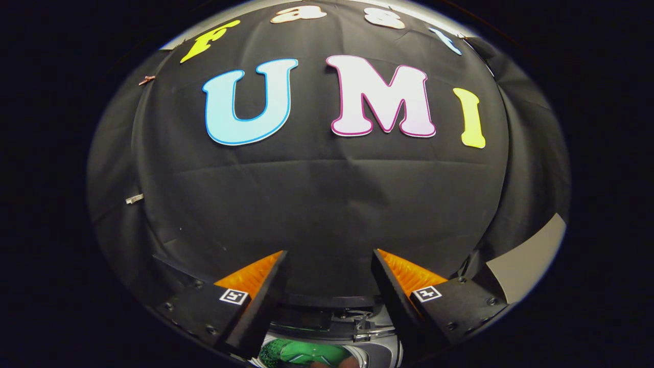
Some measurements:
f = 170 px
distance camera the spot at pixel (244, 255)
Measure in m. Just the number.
0.53
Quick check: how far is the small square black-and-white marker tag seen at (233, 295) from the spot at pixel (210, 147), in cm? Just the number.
51
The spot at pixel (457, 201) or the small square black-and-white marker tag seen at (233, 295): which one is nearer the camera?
small square black-and-white marker tag seen at (233, 295)
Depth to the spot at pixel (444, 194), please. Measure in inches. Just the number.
20
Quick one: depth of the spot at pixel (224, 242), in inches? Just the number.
20
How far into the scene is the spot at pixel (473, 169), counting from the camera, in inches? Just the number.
19
